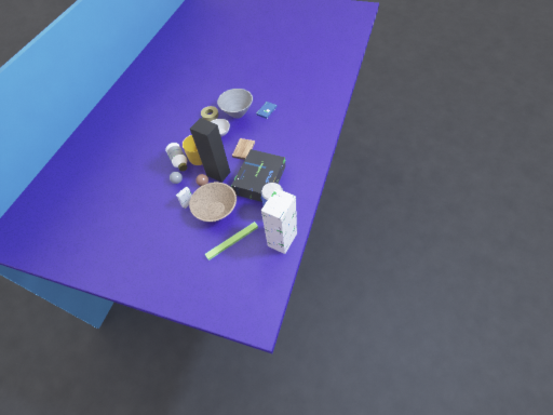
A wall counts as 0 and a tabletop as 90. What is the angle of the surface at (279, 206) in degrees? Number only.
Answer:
90
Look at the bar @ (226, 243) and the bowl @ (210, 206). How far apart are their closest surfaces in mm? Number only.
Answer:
63
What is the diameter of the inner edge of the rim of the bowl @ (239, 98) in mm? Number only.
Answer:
130
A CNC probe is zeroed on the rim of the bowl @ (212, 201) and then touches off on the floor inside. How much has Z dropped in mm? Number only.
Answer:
46
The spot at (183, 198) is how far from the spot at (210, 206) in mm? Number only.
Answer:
92
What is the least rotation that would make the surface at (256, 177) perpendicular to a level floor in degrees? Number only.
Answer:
90
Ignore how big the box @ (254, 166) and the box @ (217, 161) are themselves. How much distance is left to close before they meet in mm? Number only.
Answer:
50
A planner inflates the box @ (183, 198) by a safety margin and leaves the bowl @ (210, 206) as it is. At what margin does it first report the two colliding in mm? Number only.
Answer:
12
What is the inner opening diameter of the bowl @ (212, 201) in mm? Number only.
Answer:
142
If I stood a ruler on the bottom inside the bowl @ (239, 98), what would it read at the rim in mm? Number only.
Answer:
65
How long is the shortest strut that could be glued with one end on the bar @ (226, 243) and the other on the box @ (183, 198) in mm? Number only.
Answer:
195
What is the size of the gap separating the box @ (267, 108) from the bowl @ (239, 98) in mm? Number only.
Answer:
37
